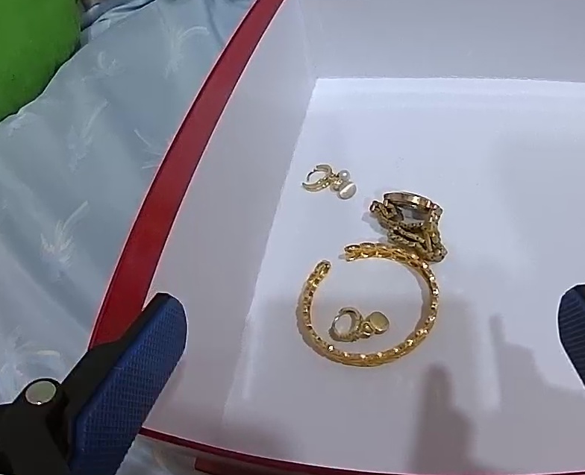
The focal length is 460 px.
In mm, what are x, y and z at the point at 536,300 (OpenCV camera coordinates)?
(105, 32, 181)

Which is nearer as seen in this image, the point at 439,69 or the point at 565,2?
the point at 565,2

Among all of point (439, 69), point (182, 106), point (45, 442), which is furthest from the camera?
point (182, 106)

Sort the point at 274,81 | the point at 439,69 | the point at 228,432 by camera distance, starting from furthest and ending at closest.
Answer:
1. the point at 439,69
2. the point at 274,81
3. the point at 228,432

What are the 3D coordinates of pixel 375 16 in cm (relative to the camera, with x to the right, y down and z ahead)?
(4.6, -12.8, 24.1)

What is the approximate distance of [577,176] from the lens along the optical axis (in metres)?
0.205

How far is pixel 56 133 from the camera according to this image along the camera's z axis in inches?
12.87

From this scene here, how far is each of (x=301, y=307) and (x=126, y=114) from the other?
20.2cm

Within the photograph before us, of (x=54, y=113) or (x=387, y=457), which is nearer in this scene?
(x=387, y=457)

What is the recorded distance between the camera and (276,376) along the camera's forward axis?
0.191 m

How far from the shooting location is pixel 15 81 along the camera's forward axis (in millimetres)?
371

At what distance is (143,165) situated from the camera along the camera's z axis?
284mm

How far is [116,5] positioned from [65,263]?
13.22 inches

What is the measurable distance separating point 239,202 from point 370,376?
0.300ft

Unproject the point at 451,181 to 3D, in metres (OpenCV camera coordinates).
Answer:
(0.081, -0.028, 0.224)

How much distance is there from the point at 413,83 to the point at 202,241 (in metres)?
0.175

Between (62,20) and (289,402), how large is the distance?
42.2cm

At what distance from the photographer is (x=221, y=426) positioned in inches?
7.18

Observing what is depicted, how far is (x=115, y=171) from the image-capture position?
28.9cm

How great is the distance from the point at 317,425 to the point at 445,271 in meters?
0.089

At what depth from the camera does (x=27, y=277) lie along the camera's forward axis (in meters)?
0.253

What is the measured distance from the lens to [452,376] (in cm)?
17.4

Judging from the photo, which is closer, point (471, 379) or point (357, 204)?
point (471, 379)
